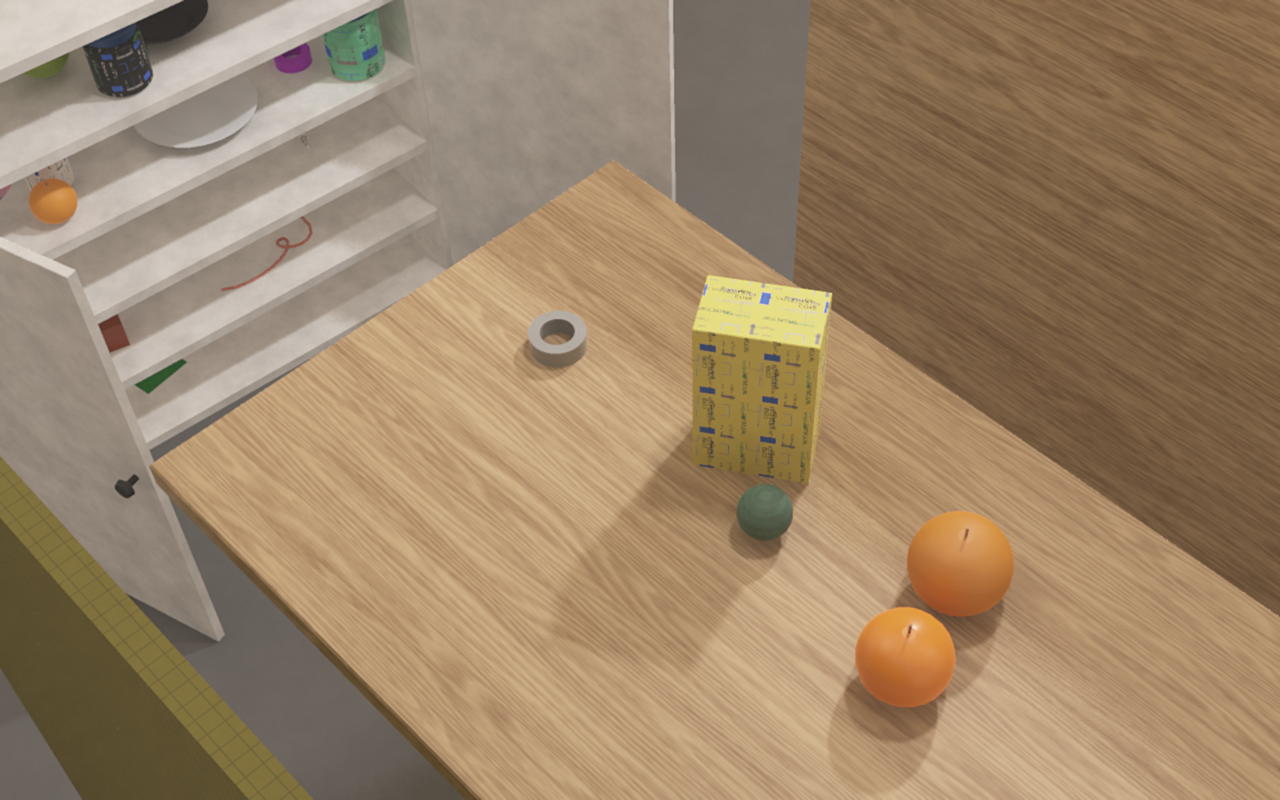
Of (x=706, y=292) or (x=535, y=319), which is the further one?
(x=535, y=319)

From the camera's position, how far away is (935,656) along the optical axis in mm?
1207

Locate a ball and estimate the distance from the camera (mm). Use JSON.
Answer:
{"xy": [764, 512], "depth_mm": 1320}

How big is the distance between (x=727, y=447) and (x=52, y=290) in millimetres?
906

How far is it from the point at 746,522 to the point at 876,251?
696mm

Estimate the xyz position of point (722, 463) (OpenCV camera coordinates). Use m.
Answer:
(0.070, 0.054, 1.394)

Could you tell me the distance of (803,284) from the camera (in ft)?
6.864

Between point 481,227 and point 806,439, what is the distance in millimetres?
1502

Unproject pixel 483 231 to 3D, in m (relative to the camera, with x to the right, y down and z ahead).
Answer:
(-0.262, -0.282, 2.762)

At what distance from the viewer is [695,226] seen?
1.594 m

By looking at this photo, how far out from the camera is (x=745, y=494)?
1.336 m

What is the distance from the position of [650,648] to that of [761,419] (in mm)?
206

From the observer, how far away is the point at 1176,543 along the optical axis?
1828 millimetres

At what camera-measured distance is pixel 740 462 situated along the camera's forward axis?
138.8 centimetres

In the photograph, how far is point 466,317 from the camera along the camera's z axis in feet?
5.002

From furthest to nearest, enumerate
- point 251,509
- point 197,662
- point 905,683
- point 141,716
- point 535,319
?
point 197,662, point 535,319, point 251,509, point 905,683, point 141,716

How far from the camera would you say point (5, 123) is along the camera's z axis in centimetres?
223.5
